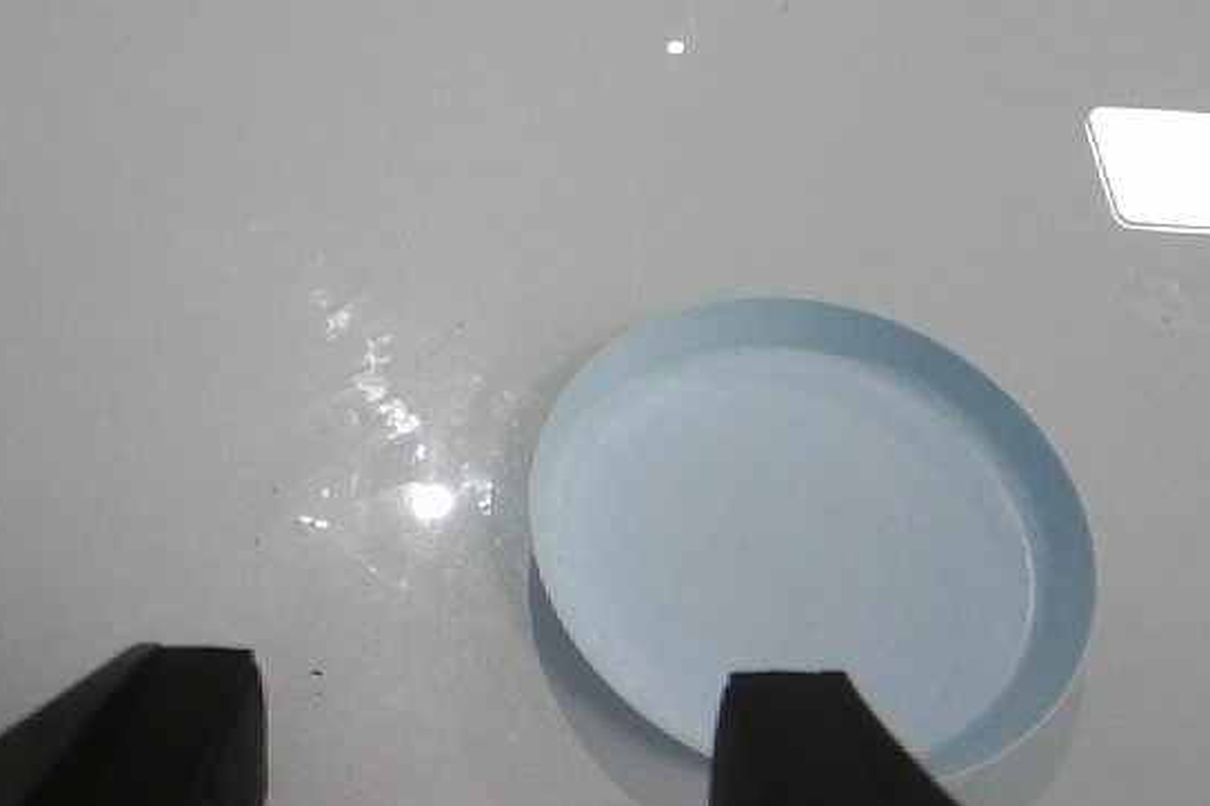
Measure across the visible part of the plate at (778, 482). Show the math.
Physical size: about 18.7 cm
Edge pixels: (529, 505), (1093, 559)
Size in pixels = sqrt((1093 - 529)^2 + (559 - 505)^2) = 567 px
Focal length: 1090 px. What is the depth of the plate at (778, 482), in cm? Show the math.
Distance from the camera = focal length * physical size / size in pixels = 1090 * 18.7 / 567 = 35.9 cm
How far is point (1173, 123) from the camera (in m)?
0.491
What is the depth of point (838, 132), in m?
0.484
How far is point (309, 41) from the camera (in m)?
0.508
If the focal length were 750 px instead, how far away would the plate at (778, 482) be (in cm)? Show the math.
Distance from the camera = focal length * physical size / size in pixels = 750 * 18.7 / 567 = 24.7 cm
